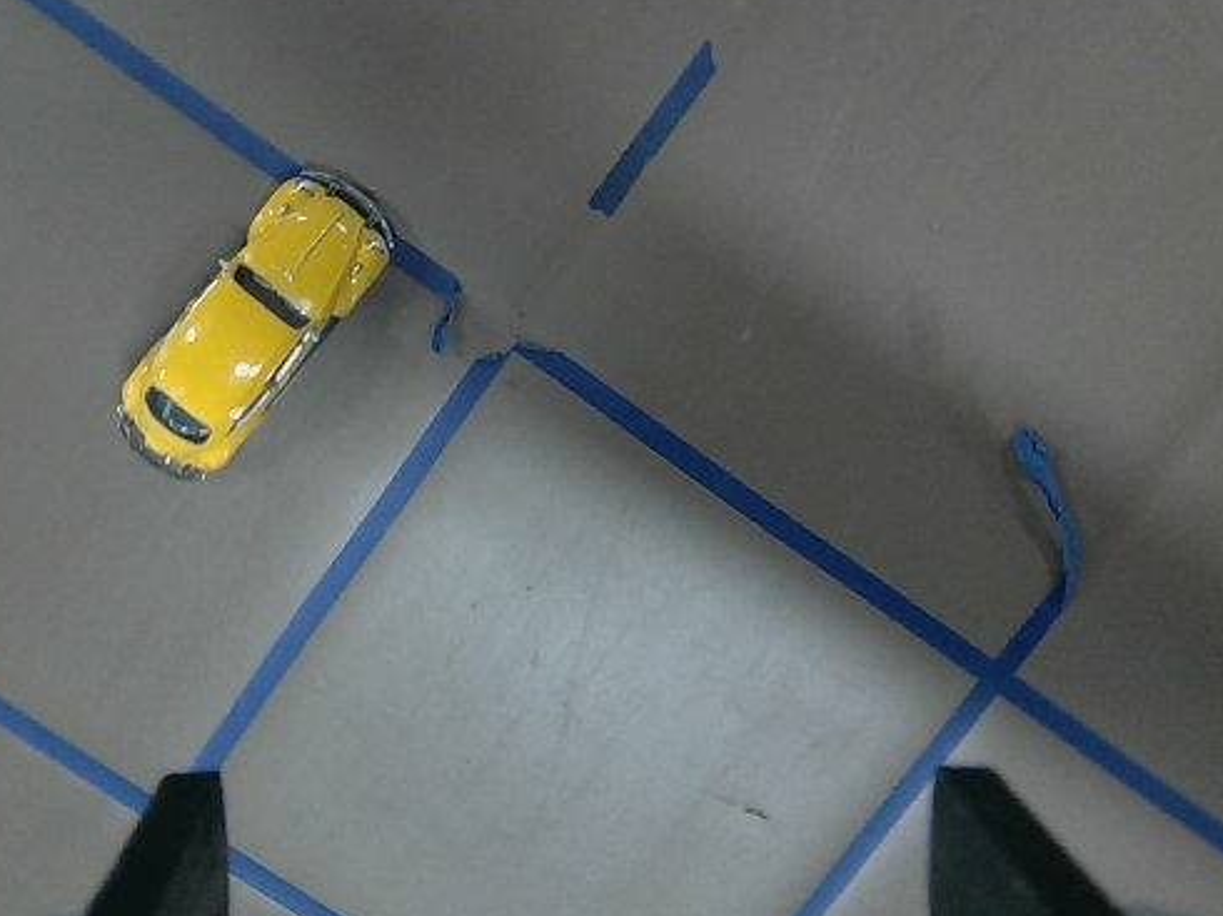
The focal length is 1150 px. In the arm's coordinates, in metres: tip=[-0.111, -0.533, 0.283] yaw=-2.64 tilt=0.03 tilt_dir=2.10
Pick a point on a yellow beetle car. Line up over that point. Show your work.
Yellow beetle car: pixel (200, 390)
Spot straight below the gripper: (524, 413)
Error right in the image ≈ -0.115 m
Error up in the image ≈ 0.017 m
Image right, in the arm's axes = (cos(yaw), sin(yaw)) = (cos(-2.64), sin(-2.64)) = (-0.877, -0.481)
Image up, in the arm's axes = (-sin(yaw), cos(yaw)) = (0.481, -0.877)
Move = error right * image right + error up * image up = -0.115 * (-0.877, -0.481) + 0.017 * (0.481, -0.877) = (0.109, 0.040) m
New position = tip + move = (-0.111, -0.533) + (0.109, 0.040) = (-0.002, -0.493) m
Length of the move = sqrt(0.109^2 + 0.040^2) = 0.116 m
Lined up before moving (within 0.02 m)? 0.116 >= 0.02, so no
